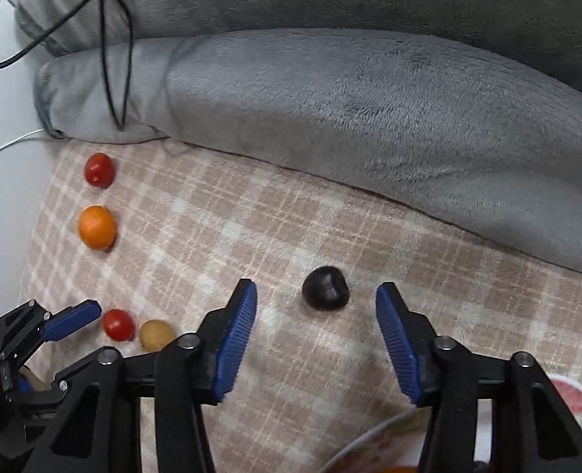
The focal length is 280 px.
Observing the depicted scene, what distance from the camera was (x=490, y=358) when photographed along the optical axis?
68 millimetres

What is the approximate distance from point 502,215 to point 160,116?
214 mm

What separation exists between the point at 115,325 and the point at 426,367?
0.189 metres

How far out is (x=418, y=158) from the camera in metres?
0.111

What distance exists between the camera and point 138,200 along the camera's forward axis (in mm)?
205

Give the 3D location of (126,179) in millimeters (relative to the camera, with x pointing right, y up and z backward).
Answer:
(-144, 47, -215)

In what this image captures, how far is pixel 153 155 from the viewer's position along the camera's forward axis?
0.691 ft

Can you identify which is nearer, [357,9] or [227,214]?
[357,9]

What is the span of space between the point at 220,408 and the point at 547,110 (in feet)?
0.760

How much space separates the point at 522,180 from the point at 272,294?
0.144m

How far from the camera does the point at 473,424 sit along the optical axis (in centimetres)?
4.3

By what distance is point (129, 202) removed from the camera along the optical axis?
0.207 m

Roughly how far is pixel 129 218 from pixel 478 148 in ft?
0.772

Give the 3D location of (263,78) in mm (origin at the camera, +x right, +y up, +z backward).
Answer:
(-14, 73, -118)

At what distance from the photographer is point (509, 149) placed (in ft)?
0.299

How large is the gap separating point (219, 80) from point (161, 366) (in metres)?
0.131

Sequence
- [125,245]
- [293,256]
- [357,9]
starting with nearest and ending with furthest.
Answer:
[357,9] → [293,256] → [125,245]

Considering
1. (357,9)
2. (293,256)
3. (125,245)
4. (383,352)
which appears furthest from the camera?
(125,245)

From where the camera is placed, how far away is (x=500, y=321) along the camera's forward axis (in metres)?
0.119

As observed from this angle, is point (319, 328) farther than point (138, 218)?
No

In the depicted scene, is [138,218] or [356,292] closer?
[356,292]

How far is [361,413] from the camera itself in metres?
0.130

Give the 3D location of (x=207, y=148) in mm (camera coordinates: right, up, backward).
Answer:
(-62, 63, -195)
